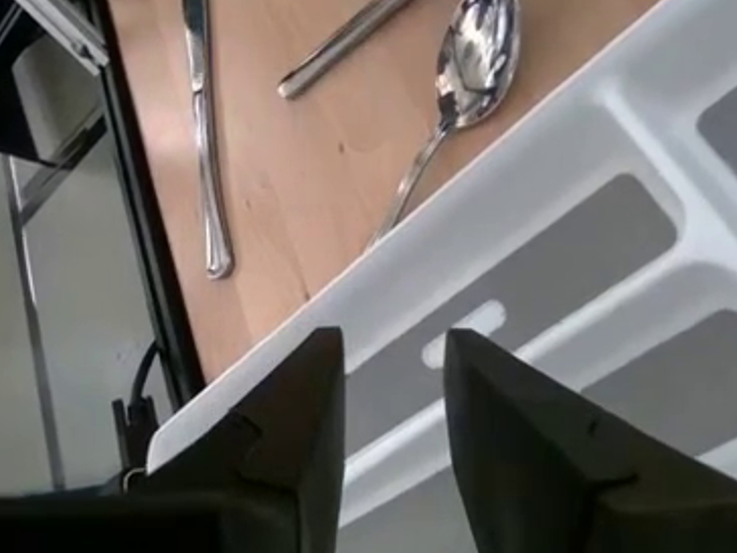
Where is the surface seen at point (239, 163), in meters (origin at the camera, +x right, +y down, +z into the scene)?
(-0.074, -0.065, 0.372)

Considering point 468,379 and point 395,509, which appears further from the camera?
point 395,509

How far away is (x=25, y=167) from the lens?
2173mm

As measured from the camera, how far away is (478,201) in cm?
23.6

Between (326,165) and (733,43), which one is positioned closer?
(733,43)

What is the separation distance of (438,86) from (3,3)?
45.4 centimetres

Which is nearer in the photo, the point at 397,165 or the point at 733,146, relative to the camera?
the point at 733,146

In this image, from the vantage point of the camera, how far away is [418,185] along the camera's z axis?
0.983 ft

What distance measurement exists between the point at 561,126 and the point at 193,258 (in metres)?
0.25

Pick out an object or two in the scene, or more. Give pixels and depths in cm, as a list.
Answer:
- spoon (458, 73): 27.2 cm
- knife (201, 92): 39.1 cm
- wooden table (300, 146): 34.4 cm

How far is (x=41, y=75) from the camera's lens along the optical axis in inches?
84.58

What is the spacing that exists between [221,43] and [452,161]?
0.18 meters

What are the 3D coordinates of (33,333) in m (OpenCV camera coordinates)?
(-1.074, 0.181, 2.055)

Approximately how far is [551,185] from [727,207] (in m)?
0.06

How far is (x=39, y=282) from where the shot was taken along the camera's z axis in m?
2.06

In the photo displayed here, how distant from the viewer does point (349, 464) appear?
0.27 metres

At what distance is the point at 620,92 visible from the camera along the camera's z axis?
0.20 metres

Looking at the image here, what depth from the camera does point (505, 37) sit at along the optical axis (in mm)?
259
